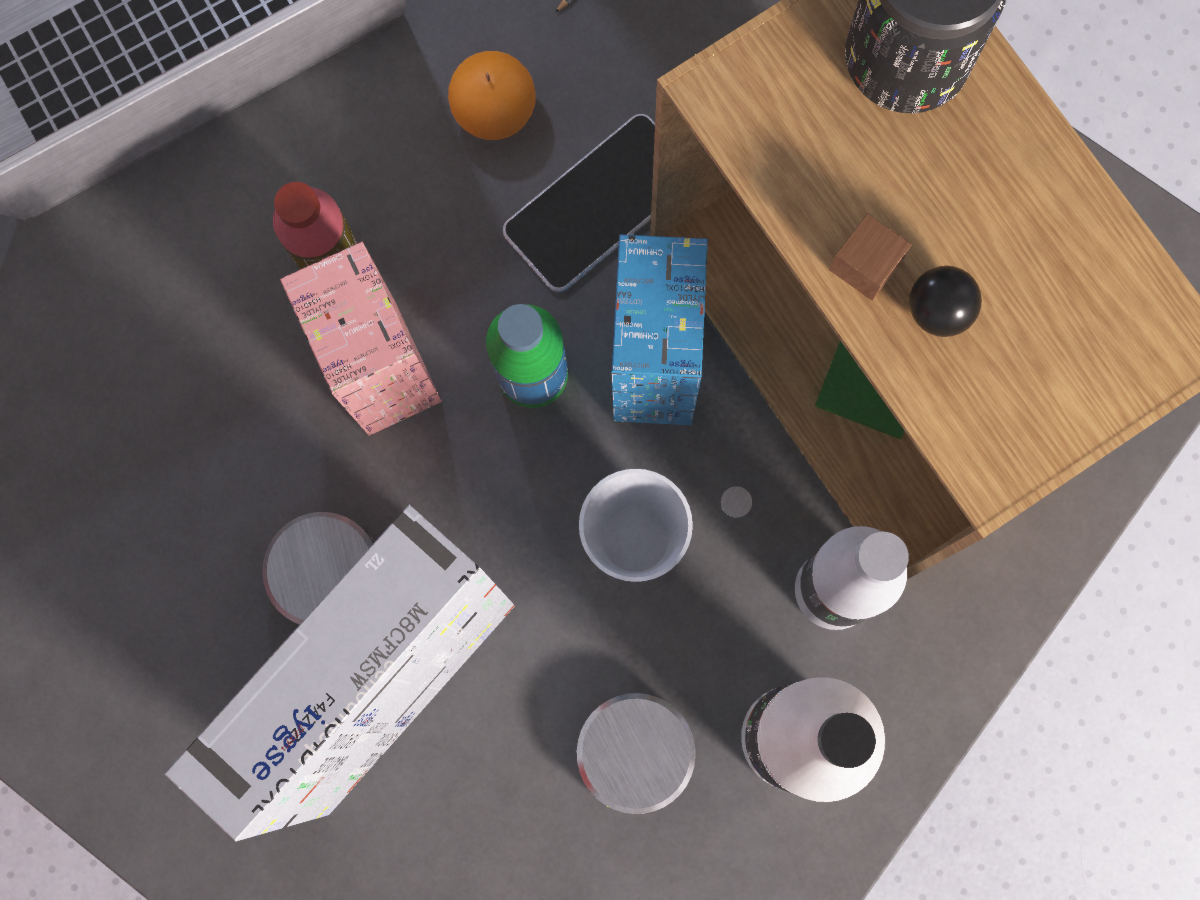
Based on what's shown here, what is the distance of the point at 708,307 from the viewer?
1228 millimetres

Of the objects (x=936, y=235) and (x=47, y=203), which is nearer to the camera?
(x=936, y=235)

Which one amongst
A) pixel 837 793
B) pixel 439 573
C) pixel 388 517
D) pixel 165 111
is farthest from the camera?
pixel 388 517

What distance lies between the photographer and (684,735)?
1.14 m

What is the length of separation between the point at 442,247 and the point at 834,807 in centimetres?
51.6

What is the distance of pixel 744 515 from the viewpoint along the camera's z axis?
120.4cm

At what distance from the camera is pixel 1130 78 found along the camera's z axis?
6.905ft

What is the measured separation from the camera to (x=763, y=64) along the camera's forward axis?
944 mm

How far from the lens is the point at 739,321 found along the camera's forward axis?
48.24 inches

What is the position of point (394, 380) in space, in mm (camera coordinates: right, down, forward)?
(-142, -48, 1107)

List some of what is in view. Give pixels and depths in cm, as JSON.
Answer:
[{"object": "can", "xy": [636, 753], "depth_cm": 114.2}, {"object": "box", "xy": [360, 339], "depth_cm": 107.2}]

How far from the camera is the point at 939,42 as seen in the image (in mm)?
842

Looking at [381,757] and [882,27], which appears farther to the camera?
[381,757]

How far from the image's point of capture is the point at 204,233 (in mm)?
1251

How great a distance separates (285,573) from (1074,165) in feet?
2.01

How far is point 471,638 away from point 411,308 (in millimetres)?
274

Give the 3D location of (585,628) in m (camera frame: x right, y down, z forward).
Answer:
(-0.011, 0.133, 1.193)

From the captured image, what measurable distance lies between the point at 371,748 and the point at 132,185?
0.49 m
